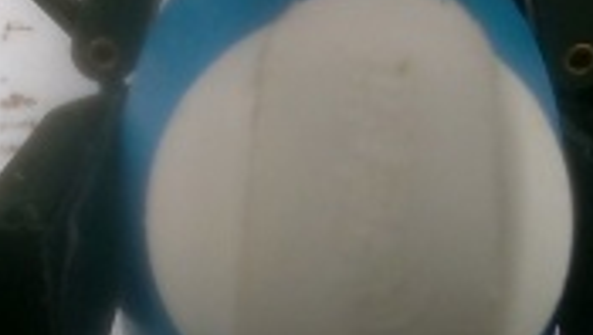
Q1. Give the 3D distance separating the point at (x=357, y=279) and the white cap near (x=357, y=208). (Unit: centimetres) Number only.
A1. 0.6

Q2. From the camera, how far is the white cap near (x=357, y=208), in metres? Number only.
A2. 0.065

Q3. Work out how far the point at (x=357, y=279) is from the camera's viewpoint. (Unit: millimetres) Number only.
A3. 66

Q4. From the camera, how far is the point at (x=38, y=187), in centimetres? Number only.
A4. 7.4

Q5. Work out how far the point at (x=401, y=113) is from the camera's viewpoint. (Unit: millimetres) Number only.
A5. 67

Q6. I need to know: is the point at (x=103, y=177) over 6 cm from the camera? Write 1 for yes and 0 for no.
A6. 1

